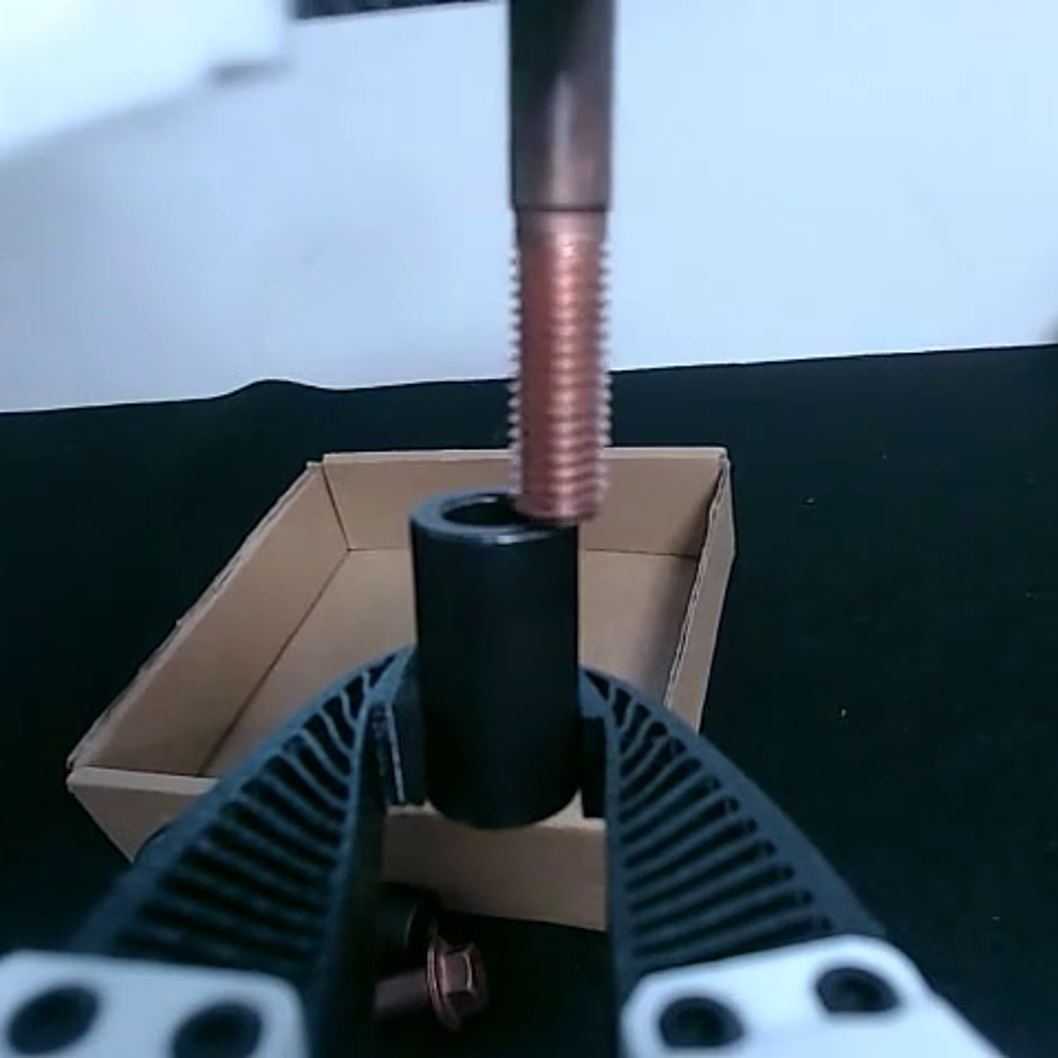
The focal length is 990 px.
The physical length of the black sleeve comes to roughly 4 cm.
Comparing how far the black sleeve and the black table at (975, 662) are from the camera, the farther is the black table.
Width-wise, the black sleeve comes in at 2 cm.
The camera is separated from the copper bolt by 9 cm.
